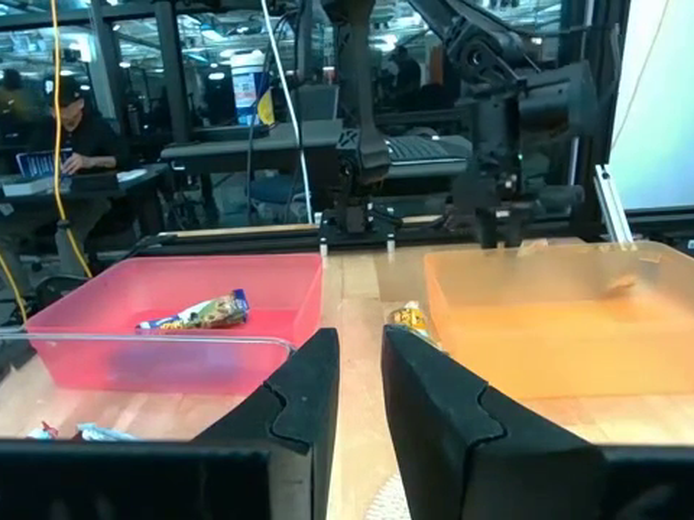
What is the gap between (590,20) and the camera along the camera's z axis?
0.643 meters

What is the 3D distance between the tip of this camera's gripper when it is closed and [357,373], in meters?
0.335

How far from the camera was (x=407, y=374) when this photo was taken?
0.083 m

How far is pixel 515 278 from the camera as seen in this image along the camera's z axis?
1.740ft

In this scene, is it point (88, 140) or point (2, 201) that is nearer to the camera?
point (2, 201)

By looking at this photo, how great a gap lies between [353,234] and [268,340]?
40.3 centimetres

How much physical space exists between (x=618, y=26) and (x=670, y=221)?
31.8 cm

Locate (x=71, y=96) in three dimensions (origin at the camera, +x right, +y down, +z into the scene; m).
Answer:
(-1.093, -0.652, 1.786)

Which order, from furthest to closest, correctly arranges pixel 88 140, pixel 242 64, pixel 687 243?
pixel 88 140 → pixel 242 64 → pixel 687 243

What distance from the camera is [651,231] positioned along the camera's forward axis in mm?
760

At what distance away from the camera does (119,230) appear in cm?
188.6

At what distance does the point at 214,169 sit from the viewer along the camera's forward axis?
0.975 meters

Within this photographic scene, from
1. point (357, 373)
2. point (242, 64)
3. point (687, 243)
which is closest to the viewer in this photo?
point (357, 373)

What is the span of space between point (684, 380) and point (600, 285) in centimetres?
16.9

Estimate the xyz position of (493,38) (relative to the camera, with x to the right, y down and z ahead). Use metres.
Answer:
(0.144, -0.219, 0.470)

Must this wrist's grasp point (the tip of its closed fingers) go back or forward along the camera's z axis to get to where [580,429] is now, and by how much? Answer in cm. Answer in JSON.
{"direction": "forward", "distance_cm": 24.3}

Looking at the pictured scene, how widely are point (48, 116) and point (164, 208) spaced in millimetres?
665

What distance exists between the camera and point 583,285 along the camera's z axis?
535 mm

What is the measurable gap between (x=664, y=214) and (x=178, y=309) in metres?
0.770

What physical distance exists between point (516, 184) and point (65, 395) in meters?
0.489

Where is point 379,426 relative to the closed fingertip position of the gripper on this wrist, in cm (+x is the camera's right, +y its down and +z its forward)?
(2.1, 11.0, 25.4)

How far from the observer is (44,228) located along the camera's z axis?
176.8cm

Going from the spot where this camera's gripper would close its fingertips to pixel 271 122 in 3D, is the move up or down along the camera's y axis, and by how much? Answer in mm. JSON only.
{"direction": "up", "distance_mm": 357}

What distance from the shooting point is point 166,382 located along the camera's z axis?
0.408m

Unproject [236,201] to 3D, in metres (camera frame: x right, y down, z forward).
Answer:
(-0.577, -0.304, 2.404)

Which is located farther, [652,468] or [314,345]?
[314,345]
